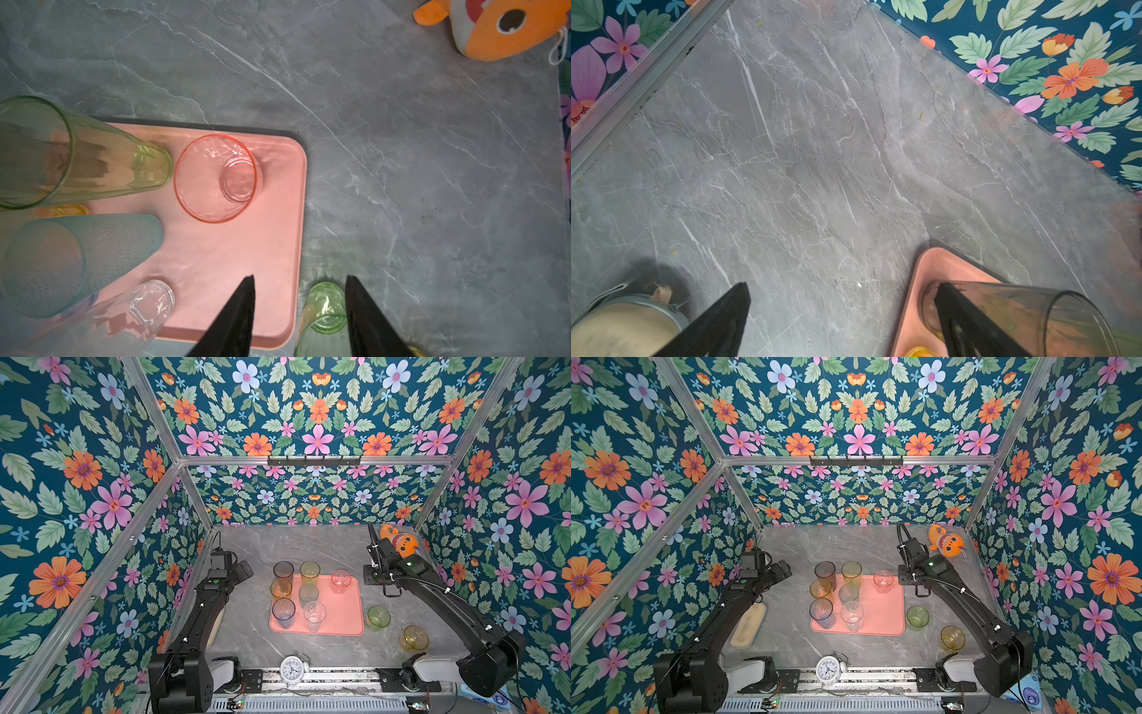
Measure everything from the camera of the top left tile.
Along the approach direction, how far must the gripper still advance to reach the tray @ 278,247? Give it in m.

~0.148 m

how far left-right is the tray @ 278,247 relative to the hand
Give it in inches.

left: 0.9 in

